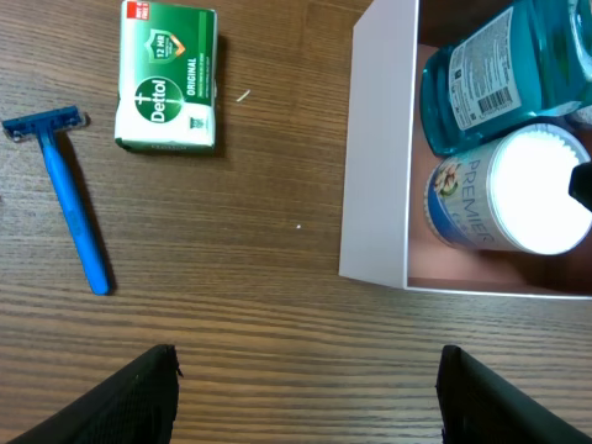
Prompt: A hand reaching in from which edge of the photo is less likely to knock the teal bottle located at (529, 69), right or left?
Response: left

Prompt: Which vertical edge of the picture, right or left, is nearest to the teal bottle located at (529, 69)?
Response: right

